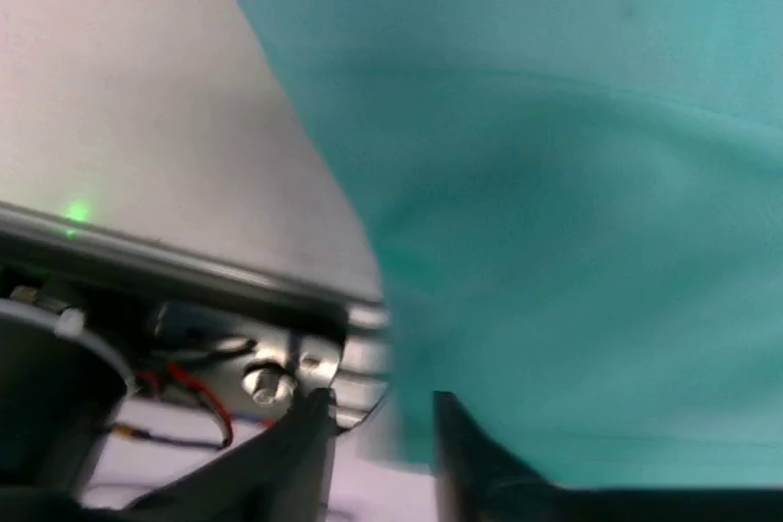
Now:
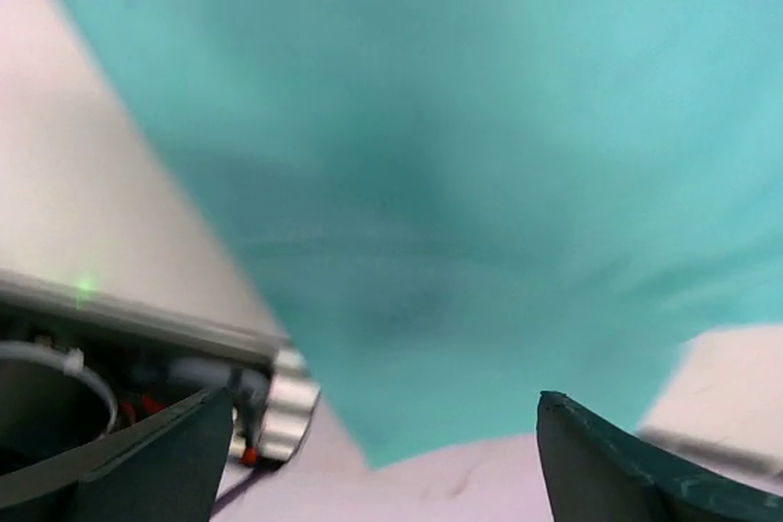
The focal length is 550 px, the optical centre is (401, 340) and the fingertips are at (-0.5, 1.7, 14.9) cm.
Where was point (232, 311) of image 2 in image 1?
[301, 259]
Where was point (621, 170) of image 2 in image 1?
out of view
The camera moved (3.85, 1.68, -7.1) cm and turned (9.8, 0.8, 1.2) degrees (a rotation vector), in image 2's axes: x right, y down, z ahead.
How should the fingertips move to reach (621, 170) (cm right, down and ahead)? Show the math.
Match in image 1: out of view, so can't triangulate
Depth by eye ≈ 18.1 cm
Right of the camera = (x − centre x) × depth ÷ focal length = (621 − 401) × 18.1 ÷ 550 = 7.2 cm
Down from the camera = (y − centre y) × depth ÷ focal length = (170 − 340) × 18.1 ÷ 550 = -5.6 cm
From the fingertips = (right, down, depth) − fingertips = (7.2, -5.6, 18.1) − (-0.5, 1.7, 14.9) = (7.7, -7.3, 3.2) cm
Between the fingers? no
